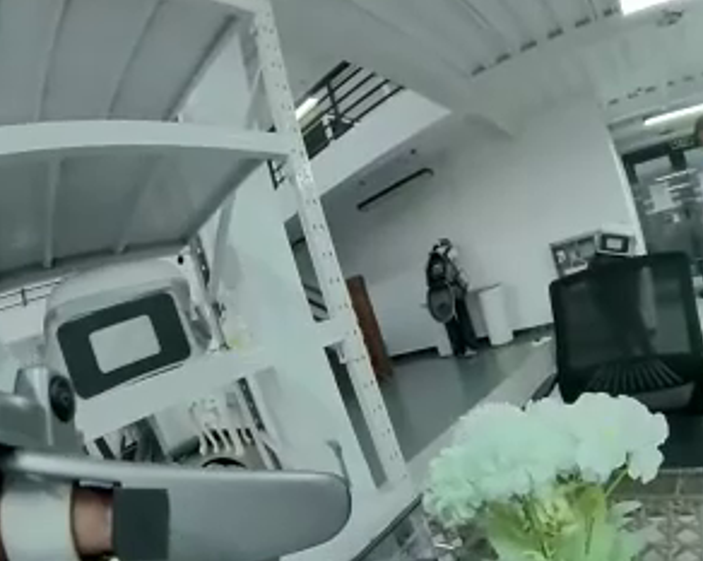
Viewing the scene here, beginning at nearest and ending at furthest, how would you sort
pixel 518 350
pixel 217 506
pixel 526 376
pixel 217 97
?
pixel 217 506, pixel 217 97, pixel 526 376, pixel 518 350

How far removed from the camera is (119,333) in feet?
2.210

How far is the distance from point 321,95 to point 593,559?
5134 mm

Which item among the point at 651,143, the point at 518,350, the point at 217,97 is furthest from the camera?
the point at 651,143

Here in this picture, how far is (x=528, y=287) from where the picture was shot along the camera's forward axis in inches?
156.87

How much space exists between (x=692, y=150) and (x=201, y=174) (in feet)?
17.909

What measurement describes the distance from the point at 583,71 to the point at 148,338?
4.199m

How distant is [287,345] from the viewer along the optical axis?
680 mm

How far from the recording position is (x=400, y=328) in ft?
16.376

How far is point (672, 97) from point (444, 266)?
348.1cm

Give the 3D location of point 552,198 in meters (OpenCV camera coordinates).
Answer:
(2.194, -1.034, 3.806)

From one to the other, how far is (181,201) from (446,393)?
241.0 cm

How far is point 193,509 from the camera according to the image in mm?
85

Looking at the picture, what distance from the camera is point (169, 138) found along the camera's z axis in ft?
2.163

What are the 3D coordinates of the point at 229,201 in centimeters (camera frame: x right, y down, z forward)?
(-34.3, -22.8, 108.2)

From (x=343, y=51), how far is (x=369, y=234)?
3.076 meters

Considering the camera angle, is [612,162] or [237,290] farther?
[612,162]

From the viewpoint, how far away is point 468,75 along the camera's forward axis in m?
3.169

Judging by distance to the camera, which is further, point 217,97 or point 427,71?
point 427,71

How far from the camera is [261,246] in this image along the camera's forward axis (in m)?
1.267

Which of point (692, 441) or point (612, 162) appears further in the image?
point (612, 162)

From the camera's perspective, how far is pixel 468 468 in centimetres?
15.3

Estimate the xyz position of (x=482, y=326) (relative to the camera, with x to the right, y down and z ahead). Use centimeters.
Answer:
(155.1, 50.7, 415.8)
